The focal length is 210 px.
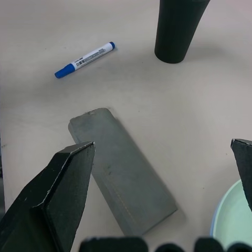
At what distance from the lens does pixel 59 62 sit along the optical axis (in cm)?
36.4

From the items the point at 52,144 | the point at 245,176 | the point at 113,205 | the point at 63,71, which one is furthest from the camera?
the point at 63,71

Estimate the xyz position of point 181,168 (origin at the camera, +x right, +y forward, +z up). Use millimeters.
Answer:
(69, 255, -53)

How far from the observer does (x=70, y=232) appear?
0.074 m

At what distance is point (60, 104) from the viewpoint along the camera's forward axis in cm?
31.0

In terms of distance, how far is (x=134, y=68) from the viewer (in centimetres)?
36.3

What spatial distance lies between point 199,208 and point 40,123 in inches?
9.07

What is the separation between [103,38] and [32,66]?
14.5cm

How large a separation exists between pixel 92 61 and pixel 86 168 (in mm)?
308

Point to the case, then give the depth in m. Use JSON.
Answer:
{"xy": [120, 178], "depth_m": 0.223}

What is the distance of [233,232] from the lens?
201 mm

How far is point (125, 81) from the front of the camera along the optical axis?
0.343m

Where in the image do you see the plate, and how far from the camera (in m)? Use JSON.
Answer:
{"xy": [237, 226], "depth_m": 0.205}

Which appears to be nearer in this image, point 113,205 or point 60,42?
point 113,205

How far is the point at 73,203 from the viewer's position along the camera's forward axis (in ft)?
0.253

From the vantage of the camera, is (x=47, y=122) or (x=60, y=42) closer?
(x=47, y=122)

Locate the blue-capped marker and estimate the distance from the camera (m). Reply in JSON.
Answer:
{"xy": [84, 59], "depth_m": 0.359}

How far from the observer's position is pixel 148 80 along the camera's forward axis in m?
0.345

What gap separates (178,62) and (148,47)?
0.219 ft

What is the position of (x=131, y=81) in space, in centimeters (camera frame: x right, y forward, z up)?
(0.9, 34.2, 7.3)
